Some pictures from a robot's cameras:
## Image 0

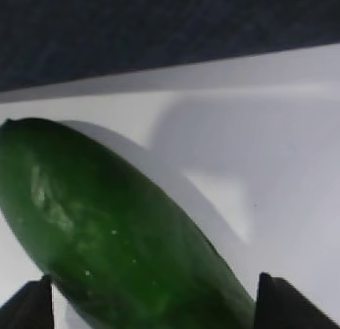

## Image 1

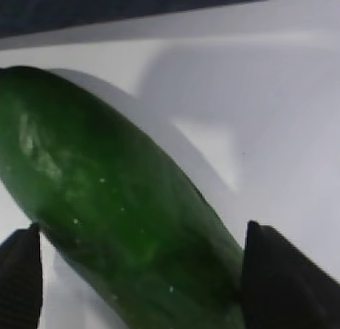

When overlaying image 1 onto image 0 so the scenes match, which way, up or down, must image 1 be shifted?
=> down
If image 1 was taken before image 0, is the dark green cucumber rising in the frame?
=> no
